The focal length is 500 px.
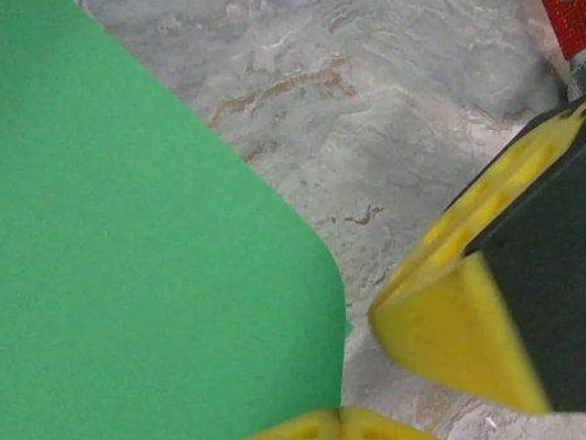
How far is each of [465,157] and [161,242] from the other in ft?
0.41

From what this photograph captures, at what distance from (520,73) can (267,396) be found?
180 millimetres

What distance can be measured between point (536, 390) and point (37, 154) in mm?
126

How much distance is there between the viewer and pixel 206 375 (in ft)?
0.44

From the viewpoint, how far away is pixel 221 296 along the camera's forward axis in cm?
14.1

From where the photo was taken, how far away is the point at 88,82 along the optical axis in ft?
0.46

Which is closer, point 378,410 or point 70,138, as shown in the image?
point 70,138

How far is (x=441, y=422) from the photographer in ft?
0.55

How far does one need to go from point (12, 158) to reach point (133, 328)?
0.05 meters

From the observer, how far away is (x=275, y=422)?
5.53 inches

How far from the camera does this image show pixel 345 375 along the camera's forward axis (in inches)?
6.13

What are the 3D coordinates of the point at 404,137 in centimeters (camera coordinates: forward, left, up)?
(18.6, -4.1, 3.1)

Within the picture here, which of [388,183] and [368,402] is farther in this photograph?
[388,183]

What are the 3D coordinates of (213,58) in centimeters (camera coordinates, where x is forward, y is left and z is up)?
(15.8, 2.4, 4.9)

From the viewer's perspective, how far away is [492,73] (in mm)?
214

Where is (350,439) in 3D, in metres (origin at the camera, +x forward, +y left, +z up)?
(0.074, -0.009, -0.034)

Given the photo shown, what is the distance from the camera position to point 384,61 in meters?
0.19

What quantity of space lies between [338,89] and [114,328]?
10.7 cm

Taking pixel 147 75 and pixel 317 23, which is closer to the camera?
pixel 147 75

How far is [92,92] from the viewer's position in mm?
139

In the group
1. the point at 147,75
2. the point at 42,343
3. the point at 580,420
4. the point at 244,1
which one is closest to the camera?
the point at 42,343

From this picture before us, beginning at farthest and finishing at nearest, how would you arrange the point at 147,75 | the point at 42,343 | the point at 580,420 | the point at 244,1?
the point at 580,420 → the point at 244,1 → the point at 147,75 → the point at 42,343
